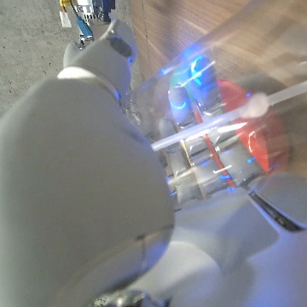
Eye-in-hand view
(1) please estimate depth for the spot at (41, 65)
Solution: 0.897 m
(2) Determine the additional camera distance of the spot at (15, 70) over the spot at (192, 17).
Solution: 0.531 m
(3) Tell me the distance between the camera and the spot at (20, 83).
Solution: 0.912 m
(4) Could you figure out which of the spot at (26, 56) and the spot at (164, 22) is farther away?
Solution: the spot at (26, 56)
